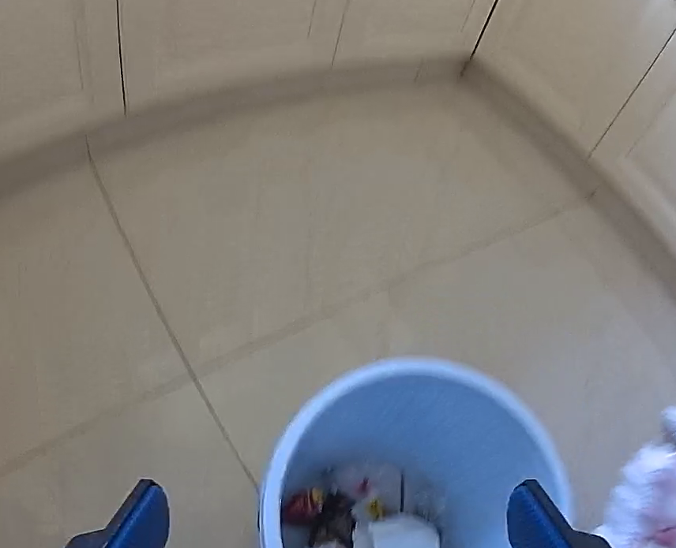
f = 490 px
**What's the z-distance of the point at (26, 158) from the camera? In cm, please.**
Its depth is about 69.4 cm.

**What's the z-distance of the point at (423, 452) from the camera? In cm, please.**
Its depth is about 46.6 cm.

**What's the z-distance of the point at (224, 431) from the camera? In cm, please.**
Its depth is about 57.1 cm.

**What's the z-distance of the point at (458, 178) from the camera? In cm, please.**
Its depth is about 94.3 cm.

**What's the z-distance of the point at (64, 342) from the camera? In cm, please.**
Its depth is about 59.0 cm.

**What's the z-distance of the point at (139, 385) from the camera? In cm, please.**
Its depth is about 58.1 cm.

